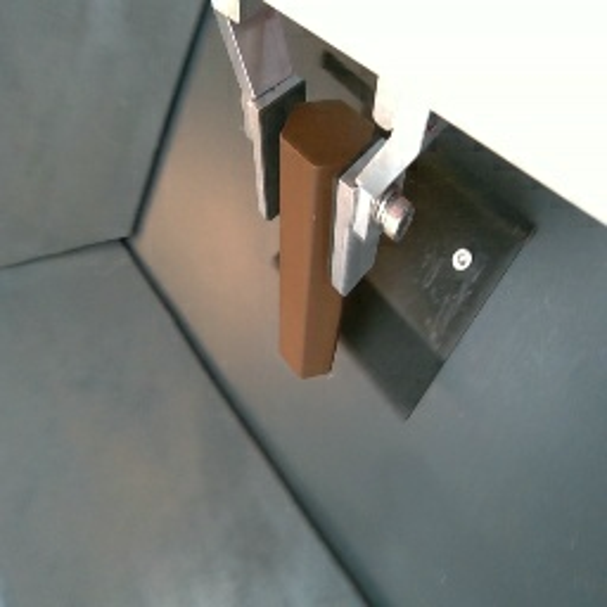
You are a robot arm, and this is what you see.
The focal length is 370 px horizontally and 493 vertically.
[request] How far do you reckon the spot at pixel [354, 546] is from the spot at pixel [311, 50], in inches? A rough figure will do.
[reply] roughly 11 inches
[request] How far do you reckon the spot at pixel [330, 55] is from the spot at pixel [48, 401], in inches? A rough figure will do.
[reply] roughly 13 inches
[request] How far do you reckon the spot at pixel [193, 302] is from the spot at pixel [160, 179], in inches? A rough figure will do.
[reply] roughly 4 inches
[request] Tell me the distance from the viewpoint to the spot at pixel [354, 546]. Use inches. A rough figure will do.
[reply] roughly 11 inches
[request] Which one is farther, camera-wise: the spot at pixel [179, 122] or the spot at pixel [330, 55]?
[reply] the spot at pixel [179, 122]
